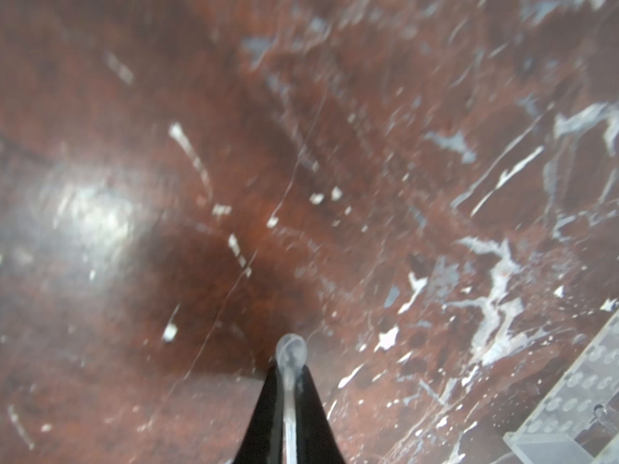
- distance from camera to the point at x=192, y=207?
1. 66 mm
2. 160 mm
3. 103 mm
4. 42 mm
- 1. 66 mm
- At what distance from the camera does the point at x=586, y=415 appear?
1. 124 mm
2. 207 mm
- 2. 207 mm
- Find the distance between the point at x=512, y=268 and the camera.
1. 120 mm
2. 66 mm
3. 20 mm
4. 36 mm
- 1. 120 mm
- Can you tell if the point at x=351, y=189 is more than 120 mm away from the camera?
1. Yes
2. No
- 2. No
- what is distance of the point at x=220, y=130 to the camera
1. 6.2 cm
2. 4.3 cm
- 1. 6.2 cm
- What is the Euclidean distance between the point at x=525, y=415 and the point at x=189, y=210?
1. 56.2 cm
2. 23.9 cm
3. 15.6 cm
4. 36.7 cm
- 2. 23.9 cm
